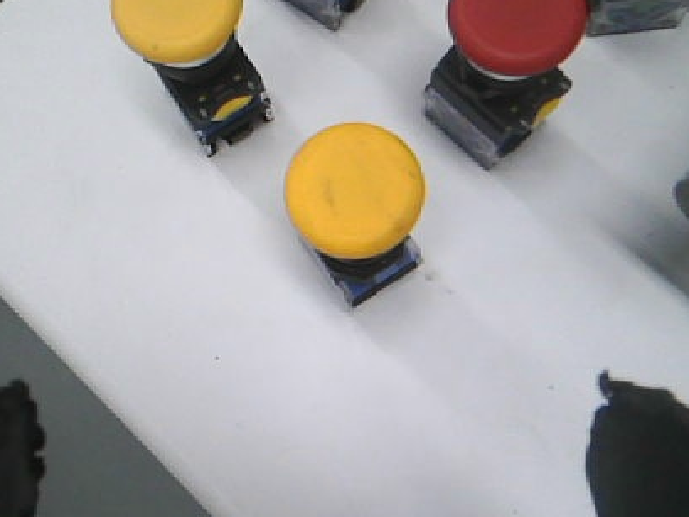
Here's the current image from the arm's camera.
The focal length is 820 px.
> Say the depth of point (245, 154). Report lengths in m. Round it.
~0.30 metres
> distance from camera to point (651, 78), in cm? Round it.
~30 centimetres
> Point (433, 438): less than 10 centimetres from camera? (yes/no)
No
